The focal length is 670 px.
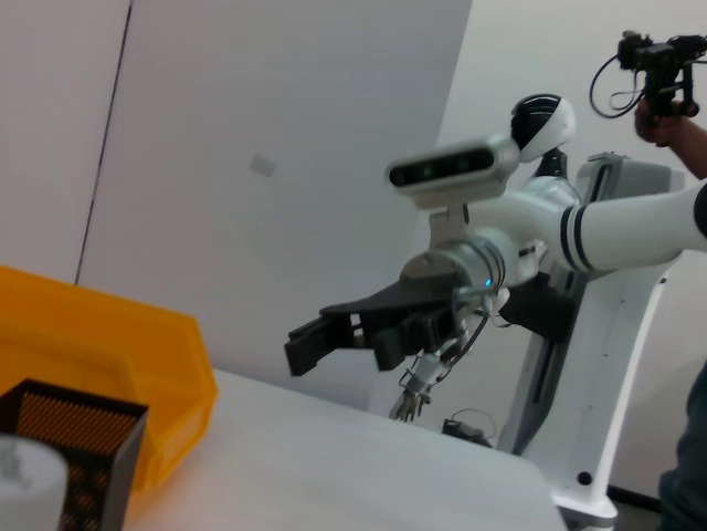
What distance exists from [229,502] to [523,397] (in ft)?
5.560

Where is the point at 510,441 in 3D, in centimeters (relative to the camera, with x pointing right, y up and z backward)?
(51.0, -53.6, -209.2)

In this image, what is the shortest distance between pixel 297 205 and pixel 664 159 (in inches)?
82.58

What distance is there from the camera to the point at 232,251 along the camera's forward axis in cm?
84.4

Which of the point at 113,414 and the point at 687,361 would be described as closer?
the point at 113,414

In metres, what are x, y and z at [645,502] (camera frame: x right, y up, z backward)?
(1.251, -0.979, -2.839)

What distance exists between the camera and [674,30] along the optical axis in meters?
2.435

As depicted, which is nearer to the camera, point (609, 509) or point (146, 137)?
point (146, 137)

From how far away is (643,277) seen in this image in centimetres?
189.7

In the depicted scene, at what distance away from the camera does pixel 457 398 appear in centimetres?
250.9

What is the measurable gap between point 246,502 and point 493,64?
2.226m

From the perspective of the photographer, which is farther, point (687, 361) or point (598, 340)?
point (687, 361)

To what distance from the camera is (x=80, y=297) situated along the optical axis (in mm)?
566

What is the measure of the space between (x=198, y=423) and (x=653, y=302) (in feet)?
5.565

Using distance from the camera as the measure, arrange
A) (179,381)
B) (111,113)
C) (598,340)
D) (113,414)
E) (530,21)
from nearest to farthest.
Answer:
(113,414), (179,381), (111,113), (598,340), (530,21)

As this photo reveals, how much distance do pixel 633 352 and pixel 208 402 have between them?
1662 mm

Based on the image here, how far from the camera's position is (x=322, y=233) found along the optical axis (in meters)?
0.835

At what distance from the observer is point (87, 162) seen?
2.642 ft

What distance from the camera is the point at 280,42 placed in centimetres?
81.0

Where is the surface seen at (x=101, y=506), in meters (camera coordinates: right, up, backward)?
(-0.119, -0.116, -0.332)

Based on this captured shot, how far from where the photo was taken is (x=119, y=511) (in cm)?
37.7

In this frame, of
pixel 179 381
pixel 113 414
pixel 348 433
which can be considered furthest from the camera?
pixel 348 433

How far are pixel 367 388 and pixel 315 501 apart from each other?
1.004ft
